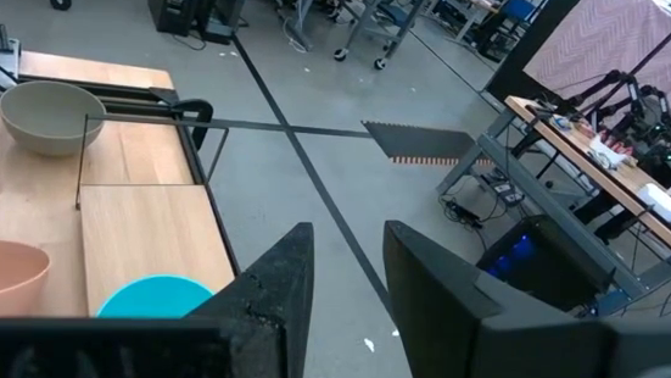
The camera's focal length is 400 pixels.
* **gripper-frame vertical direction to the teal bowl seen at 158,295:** down
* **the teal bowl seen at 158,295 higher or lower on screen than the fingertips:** lower
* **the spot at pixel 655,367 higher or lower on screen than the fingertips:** lower
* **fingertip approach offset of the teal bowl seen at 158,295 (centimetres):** 28.5
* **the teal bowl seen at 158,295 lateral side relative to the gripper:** left
